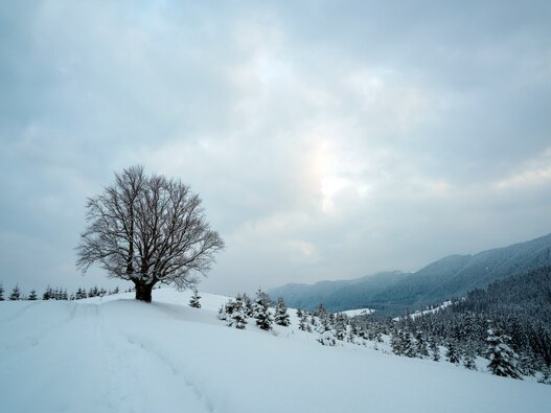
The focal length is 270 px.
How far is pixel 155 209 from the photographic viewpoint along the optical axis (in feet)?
63.4

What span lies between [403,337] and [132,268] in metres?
60.4

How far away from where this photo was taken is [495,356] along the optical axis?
93.9 feet

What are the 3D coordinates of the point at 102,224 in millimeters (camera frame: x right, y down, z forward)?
(-11619, 1202, 17784)

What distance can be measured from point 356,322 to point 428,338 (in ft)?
58.5

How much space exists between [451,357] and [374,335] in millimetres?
17257

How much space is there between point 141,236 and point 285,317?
106 ft

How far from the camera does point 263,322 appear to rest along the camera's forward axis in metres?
29.2

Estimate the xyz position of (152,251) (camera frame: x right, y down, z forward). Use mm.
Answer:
(-8770, 3180, 18813)

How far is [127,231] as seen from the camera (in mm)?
18567

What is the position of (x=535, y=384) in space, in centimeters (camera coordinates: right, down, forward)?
(624, 429, 669)

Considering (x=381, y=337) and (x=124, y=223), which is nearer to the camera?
(x=124, y=223)

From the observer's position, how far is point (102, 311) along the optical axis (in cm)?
1509

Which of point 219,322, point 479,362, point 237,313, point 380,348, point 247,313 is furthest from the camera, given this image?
point 479,362

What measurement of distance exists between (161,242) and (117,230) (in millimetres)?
2955

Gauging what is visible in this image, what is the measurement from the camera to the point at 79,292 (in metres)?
71.1

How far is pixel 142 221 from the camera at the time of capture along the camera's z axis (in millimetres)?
18880

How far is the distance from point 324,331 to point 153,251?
3977cm

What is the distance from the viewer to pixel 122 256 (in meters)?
18.0

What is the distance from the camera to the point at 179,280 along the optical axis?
1903cm

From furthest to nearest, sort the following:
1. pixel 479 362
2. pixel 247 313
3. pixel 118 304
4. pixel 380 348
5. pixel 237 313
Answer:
1. pixel 479 362
2. pixel 380 348
3. pixel 247 313
4. pixel 237 313
5. pixel 118 304

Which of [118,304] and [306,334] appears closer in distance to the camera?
[118,304]

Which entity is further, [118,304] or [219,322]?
[219,322]
